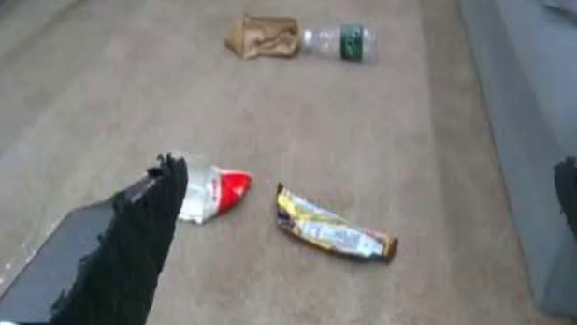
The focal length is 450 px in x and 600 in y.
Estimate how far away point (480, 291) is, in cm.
65.7
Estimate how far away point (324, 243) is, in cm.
68.7
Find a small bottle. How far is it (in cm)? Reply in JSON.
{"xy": [350, 41], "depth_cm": 110.0}
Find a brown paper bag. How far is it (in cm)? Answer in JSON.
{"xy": [256, 36], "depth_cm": 110.6}
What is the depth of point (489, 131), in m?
0.952
